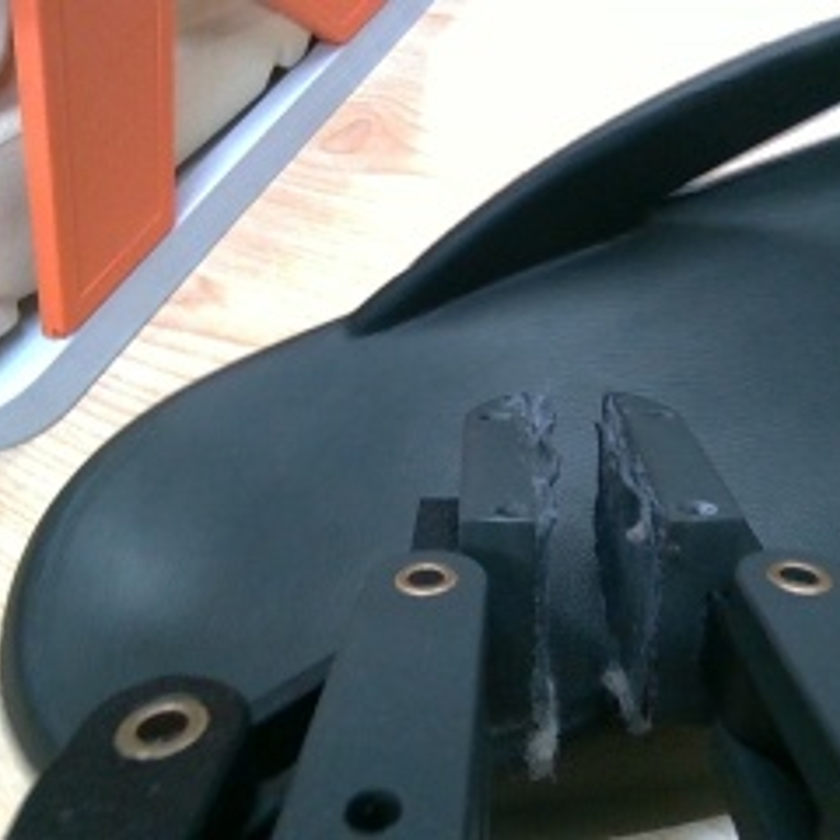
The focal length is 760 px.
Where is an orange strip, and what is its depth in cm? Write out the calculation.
Location: (92, 43)
Endpoints: (29, 167), (173, 167)
Apparent size = 173 - 29 = 144 px
True size: about 3.0 cm
Distance from the camera = focal length * true size / apparent size = 760 * 3.0 / 144 = 15.8 cm
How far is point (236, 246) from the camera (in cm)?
19.2
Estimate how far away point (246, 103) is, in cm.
19.7
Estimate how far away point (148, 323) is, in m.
0.183
